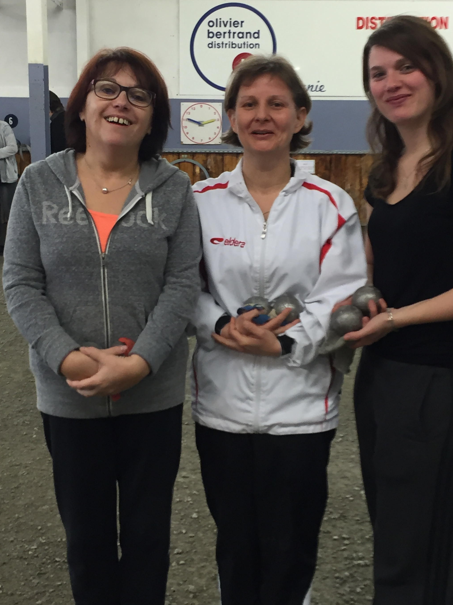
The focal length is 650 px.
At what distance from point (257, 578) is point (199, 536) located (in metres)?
0.73

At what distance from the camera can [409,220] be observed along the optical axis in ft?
4.66

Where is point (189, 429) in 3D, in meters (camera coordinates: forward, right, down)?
(3.32, -0.19, 0.64)

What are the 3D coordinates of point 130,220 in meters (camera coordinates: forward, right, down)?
(1.50, -0.22, -0.19)

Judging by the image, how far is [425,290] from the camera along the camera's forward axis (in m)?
1.43

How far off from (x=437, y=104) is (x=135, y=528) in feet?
4.00

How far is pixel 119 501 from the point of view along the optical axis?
5.43 feet

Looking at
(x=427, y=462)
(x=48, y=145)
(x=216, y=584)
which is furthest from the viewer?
(x=48, y=145)

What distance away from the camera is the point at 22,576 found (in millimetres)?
2156

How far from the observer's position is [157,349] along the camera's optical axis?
1481 millimetres

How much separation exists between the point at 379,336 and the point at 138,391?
572 millimetres

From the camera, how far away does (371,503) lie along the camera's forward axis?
1626mm

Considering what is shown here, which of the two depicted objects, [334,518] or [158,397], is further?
[334,518]

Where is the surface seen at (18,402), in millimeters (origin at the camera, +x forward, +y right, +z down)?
(3619, -1156, 553)

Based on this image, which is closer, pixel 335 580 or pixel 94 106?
pixel 94 106

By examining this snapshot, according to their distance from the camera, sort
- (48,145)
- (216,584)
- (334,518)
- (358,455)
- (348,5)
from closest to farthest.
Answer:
(216,584), (334,518), (358,455), (48,145), (348,5)

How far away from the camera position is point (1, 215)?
27.1ft

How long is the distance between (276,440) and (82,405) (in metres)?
0.47

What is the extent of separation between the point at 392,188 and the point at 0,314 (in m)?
4.45

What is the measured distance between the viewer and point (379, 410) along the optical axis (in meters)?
1.50

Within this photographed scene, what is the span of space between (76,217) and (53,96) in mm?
5935

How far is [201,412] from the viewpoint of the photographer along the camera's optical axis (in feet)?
5.45
